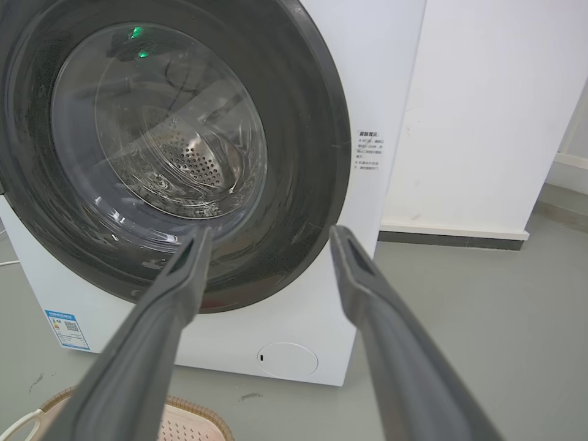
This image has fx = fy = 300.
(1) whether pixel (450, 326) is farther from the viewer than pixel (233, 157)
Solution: yes
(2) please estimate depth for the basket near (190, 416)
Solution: It's about 426 mm away.
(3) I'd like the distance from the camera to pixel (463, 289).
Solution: It's 913 mm away.
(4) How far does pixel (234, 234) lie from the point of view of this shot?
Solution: Maybe 428 mm.
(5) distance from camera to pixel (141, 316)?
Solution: 76 mm or so.
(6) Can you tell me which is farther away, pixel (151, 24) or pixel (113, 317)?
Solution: Pixel (113, 317) is further away.
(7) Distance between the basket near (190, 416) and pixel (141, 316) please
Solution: Roughly 451 mm.
